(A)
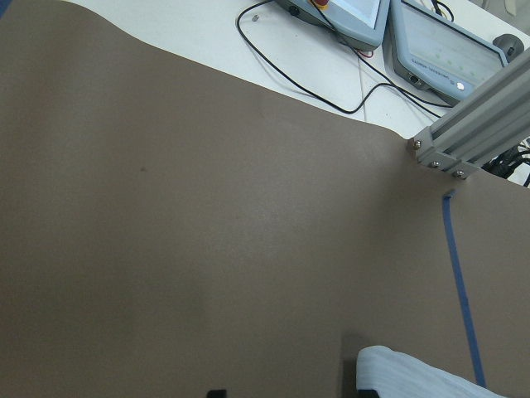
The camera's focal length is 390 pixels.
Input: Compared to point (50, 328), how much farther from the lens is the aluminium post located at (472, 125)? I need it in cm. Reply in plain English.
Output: Compared with point (50, 328), the aluminium post located at (472, 125) is farther from the lens by 14.0 cm.
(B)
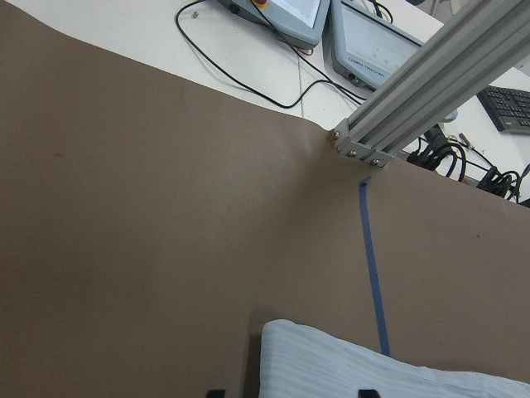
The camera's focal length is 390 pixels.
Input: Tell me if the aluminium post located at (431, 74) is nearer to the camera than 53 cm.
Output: Yes.
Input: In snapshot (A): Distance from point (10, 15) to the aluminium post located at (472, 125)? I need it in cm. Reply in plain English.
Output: The direct distance between the aluminium post located at (472, 125) and point (10, 15) works out to 37.3 cm.
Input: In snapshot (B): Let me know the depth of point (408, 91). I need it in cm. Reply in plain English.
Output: The photo places point (408, 91) at a depth of 33.8 cm.
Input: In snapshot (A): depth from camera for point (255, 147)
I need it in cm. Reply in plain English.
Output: Point (255, 147) sits 31.1 cm from the camera.
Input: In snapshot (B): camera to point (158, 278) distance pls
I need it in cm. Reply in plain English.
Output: Seen from the camera, point (158, 278) lies at a depth of 26.4 cm.
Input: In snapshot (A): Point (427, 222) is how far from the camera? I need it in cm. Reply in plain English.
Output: Along the camera's viewing axis, point (427, 222) is 35.7 cm out.
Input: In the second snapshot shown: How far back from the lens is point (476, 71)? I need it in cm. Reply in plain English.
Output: The distance from the camera to point (476, 71) is 31.6 cm.
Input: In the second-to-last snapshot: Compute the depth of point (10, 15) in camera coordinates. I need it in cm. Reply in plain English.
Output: Looking through the camera, point (10, 15) is about 27.0 cm away.
